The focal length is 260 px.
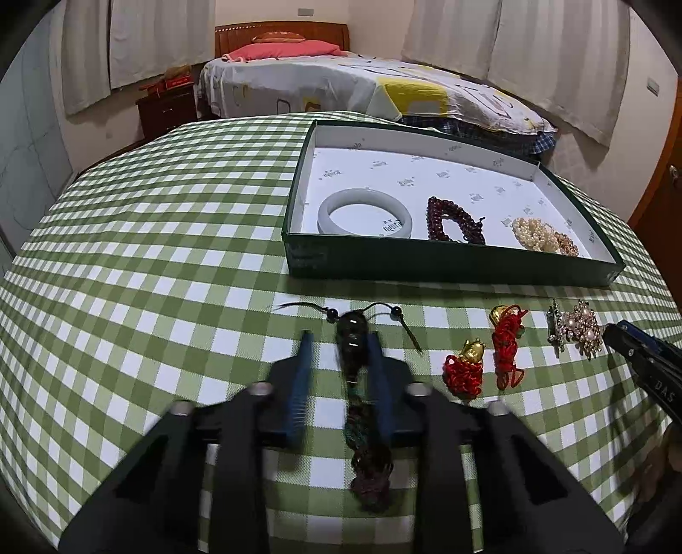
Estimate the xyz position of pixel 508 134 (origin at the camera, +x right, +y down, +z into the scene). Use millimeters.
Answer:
(648, -544, 756)

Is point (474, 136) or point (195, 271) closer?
point (195, 271)

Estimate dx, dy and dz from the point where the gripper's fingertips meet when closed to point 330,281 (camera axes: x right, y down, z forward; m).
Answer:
(-0.006, -0.031, 0.026)

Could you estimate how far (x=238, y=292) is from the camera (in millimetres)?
147

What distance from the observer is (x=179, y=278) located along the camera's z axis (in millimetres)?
150

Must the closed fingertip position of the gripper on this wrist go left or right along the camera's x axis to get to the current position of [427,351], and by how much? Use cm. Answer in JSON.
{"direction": "right", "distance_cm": 4.6}

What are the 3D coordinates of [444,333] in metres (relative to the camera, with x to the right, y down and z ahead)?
(0.058, 0.033, 0.138)

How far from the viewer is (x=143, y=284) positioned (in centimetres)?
14.4

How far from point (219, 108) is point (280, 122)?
141.4 centimetres

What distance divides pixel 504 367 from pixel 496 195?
212 mm

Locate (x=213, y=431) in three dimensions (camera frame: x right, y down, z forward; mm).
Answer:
(-37, 46, 60)

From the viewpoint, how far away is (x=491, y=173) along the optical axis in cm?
29.1

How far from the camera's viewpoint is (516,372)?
0.119 m

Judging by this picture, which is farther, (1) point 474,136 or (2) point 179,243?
(1) point 474,136

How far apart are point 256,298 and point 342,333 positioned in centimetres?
5.5

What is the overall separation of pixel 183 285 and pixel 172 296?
0.034 ft

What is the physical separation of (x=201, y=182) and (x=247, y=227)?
4.00 inches

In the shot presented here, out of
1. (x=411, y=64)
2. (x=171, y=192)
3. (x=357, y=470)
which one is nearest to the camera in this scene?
(x=357, y=470)

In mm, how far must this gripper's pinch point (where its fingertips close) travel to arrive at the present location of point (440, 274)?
75

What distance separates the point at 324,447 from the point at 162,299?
0.128 meters

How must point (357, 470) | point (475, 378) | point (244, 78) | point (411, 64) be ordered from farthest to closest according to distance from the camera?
1. point (411, 64)
2. point (244, 78)
3. point (475, 378)
4. point (357, 470)

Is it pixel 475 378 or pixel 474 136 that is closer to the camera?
pixel 475 378

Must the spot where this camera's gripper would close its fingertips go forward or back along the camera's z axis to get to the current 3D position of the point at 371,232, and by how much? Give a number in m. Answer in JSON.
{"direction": "forward", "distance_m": 0.055}

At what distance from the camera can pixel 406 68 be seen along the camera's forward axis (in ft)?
3.171

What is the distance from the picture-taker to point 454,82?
855mm

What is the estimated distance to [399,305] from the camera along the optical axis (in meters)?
0.149

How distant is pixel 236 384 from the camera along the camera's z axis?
11.2 cm
